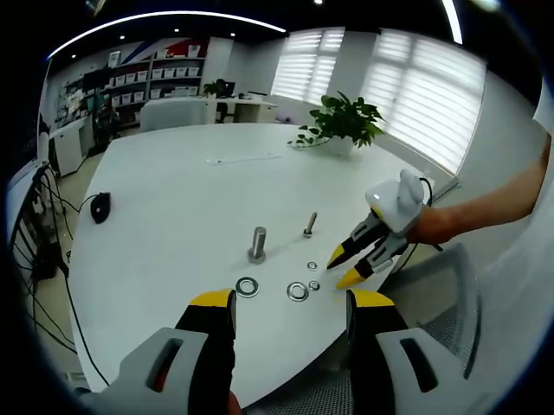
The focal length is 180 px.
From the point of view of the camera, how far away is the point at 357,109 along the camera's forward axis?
2.717 ft

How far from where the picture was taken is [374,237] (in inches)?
11.22

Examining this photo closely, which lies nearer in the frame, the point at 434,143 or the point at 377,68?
the point at 434,143

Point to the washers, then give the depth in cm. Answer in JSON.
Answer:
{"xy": [297, 291], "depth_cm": 28.1}

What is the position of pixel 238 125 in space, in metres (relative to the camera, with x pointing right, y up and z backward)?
(-0.317, 0.569, -1.083)

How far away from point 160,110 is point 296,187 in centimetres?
99.9

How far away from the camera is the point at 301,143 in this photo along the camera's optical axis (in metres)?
0.879

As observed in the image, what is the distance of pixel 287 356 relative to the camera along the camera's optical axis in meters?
0.191

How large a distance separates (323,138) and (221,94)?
2.579 m

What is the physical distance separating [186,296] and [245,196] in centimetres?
29.2

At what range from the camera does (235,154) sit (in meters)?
0.669

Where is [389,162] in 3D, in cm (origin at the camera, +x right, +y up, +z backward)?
(85.2, 41.6, -131.6)

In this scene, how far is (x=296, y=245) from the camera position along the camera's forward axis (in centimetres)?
36.4

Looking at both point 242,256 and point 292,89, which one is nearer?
point 242,256

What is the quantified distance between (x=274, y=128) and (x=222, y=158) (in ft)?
2.440

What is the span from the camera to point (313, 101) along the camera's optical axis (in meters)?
2.762

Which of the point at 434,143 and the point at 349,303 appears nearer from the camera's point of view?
the point at 349,303

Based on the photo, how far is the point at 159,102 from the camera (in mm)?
772
